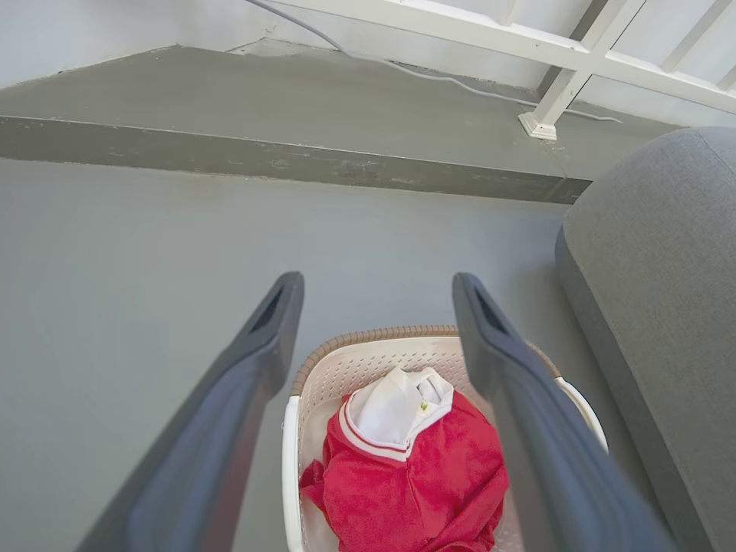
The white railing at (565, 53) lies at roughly 64.2 centimeters from the camera.
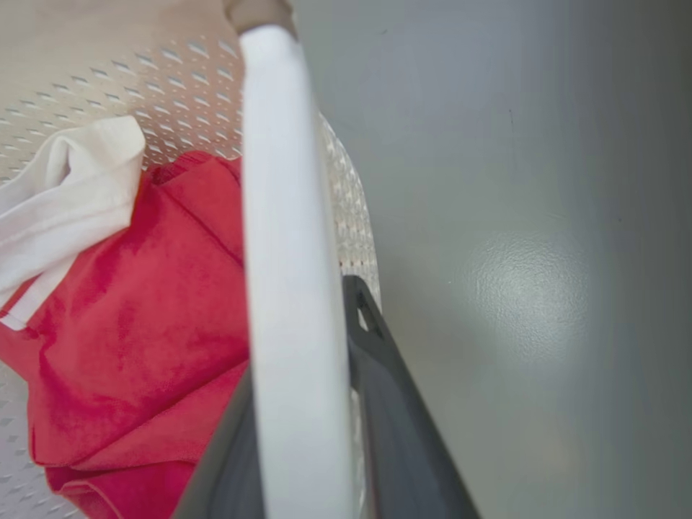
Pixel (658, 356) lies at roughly 16.0 centimeters from the camera.
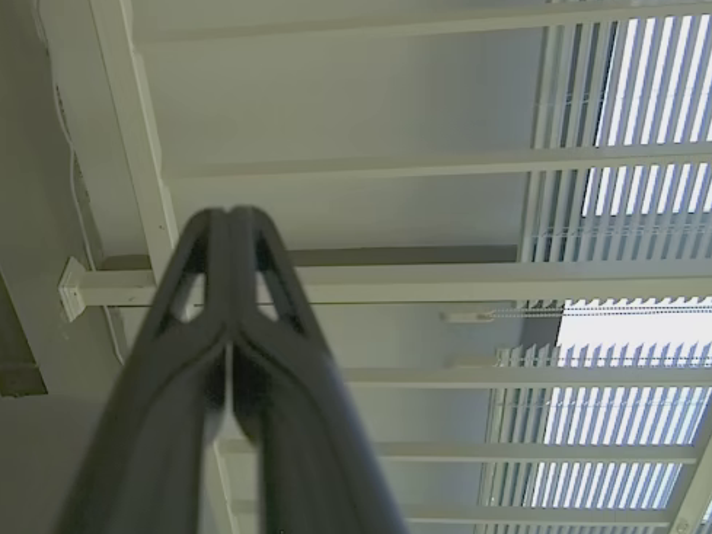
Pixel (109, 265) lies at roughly 119.3 centimeters from the camera.
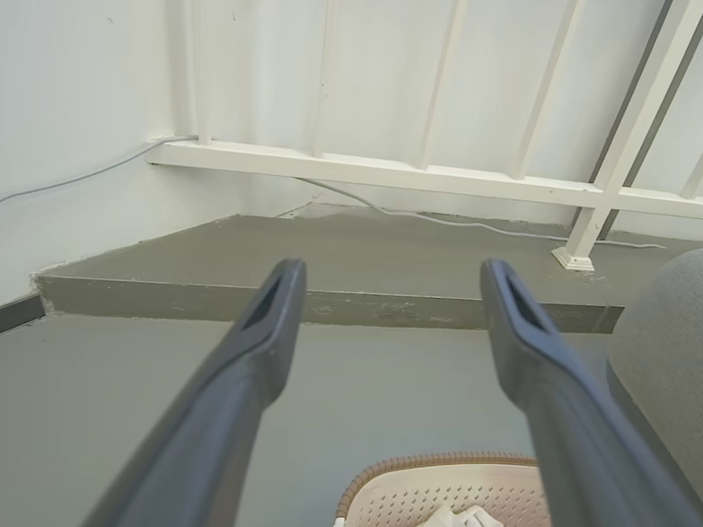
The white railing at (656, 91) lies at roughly 72.3 centimeters from the camera.
